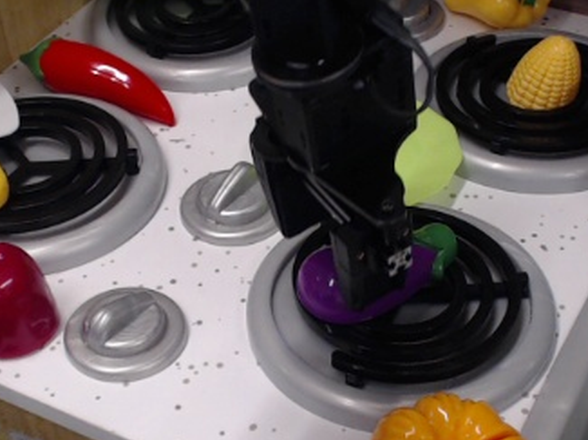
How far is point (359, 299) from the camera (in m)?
0.423
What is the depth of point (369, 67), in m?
0.383
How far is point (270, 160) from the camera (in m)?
0.444
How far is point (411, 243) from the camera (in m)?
0.411
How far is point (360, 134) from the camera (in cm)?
40.1
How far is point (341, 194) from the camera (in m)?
0.397
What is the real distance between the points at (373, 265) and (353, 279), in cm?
1.1
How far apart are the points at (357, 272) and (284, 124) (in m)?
0.061
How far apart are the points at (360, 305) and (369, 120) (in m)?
0.072
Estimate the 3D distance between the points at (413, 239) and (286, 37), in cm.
9.1
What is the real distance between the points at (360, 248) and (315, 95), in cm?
5.8
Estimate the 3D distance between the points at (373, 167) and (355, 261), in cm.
3.5
